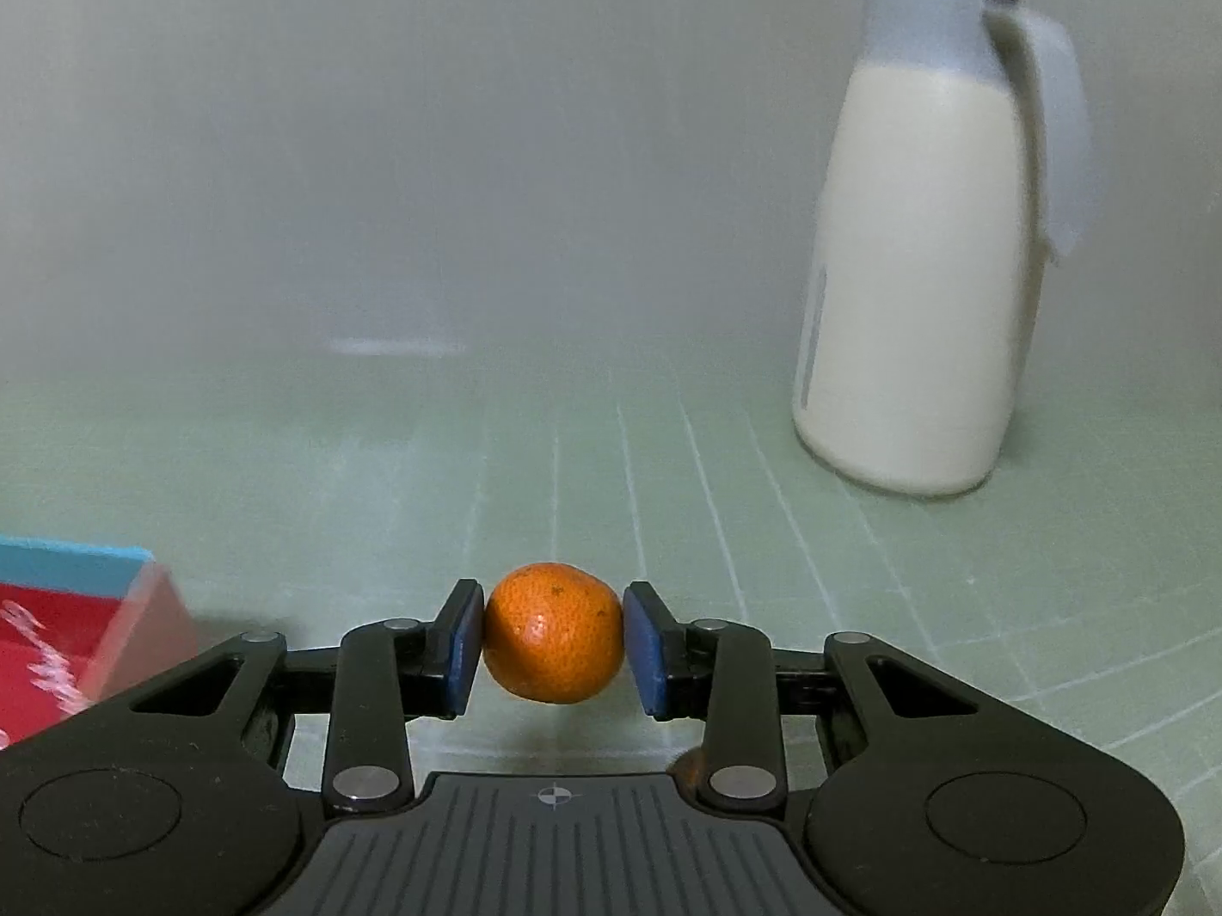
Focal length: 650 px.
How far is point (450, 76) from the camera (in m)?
0.333
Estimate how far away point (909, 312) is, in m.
0.263
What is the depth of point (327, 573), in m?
0.254
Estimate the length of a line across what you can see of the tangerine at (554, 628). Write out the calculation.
Actual size ≈ 3.4 cm
Edges: (554, 562), (554, 703)
Apparent size = 703 - 562 = 141 px
